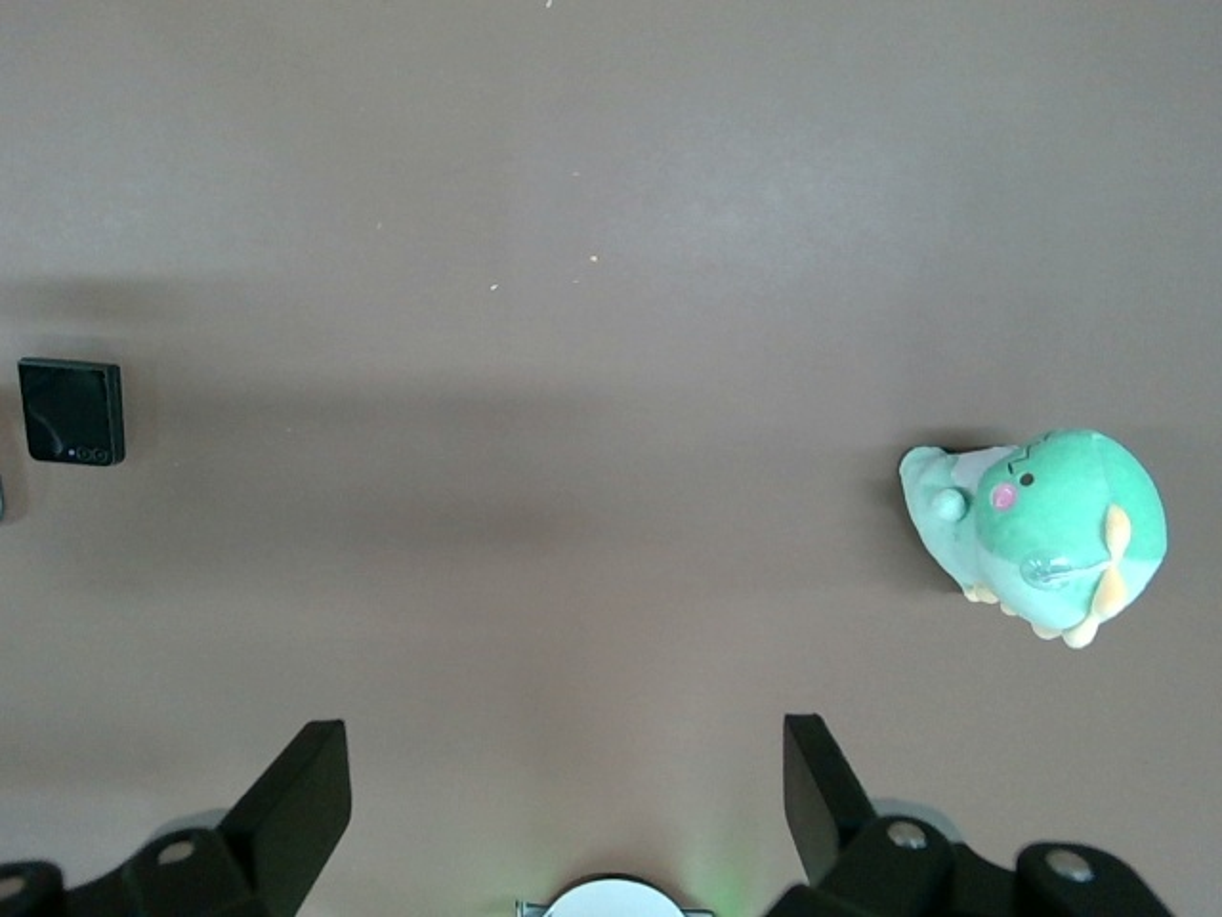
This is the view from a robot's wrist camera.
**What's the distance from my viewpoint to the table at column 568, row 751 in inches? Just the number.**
26.2

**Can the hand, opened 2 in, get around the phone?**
no

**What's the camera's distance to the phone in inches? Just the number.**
23.2

